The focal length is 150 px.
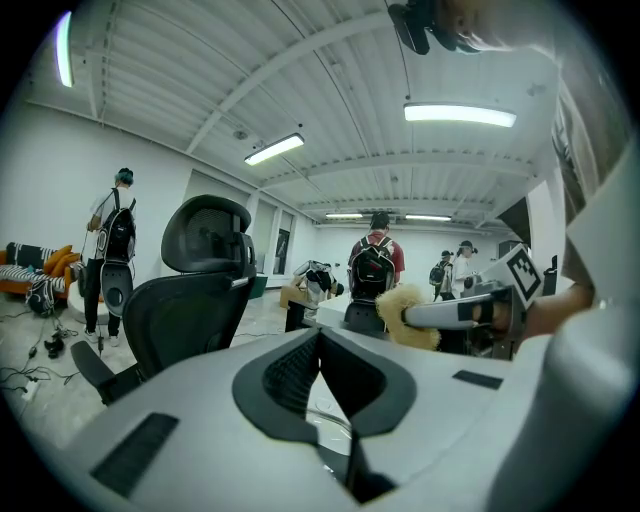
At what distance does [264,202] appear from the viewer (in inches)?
164.10

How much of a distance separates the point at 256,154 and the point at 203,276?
8.272 ft

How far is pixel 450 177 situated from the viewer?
2135mm

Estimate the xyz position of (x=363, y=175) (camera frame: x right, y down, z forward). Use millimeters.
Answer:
(877, -1585, 2805)

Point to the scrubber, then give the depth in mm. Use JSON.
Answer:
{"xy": [410, 314], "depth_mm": 147}

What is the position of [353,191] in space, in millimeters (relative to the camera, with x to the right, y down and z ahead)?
(818, -1528, 3518)

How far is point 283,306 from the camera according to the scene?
9.712ft

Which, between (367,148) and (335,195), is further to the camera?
(335,195)

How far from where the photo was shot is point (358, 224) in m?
4.46

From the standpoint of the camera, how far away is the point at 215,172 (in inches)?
107.10

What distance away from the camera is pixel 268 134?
1.95 meters

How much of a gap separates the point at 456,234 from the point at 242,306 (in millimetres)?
5280

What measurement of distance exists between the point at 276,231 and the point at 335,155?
286.2 centimetres

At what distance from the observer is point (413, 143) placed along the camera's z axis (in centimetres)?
170.0

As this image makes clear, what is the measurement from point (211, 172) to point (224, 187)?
48.6 centimetres

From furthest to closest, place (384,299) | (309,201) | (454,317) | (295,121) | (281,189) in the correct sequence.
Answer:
1. (309,201)
2. (281,189)
3. (295,121)
4. (384,299)
5. (454,317)

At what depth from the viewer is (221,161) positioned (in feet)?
8.54

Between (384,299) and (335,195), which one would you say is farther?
(335,195)
